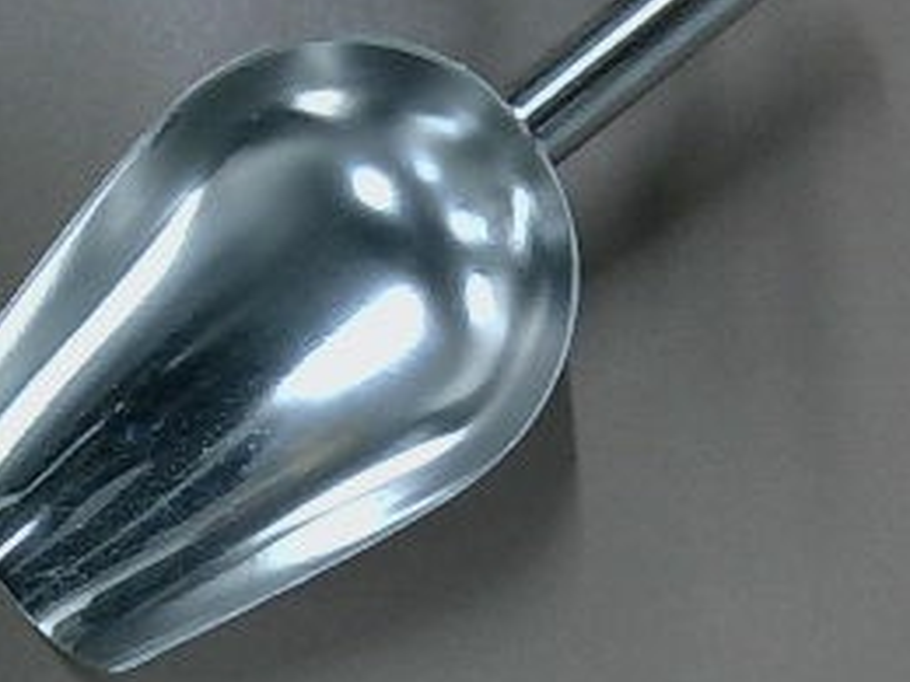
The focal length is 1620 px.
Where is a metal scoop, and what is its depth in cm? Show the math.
Pixel: (267, 344)
Opposite edges: (362, 41), (562, 374)
Apparent span = √((562 - 362)² + (374 - 41)²) = 388 px
Actual span ≈ 7.6 cm
Distance = focal length · actual span / apparent span = 1620 · 7.6 / 388 = 31.7 cm
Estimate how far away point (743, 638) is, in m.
0.349
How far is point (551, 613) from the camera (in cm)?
35.0
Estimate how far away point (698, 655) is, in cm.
34.9
